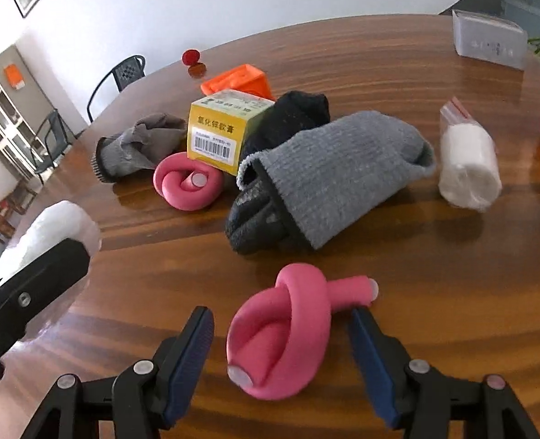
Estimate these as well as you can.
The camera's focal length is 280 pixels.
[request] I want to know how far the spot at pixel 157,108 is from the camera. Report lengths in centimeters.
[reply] About 41.3 cm.
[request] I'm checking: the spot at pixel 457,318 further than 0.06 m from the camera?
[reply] Yes.
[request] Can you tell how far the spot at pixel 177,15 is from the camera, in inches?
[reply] About 59.0 in.
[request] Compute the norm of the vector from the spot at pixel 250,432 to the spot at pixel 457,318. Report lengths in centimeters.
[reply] About 11.0 cm.
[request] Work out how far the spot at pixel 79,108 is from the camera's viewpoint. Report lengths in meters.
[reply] About 2.277 m.
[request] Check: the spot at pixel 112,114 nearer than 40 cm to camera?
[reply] No.
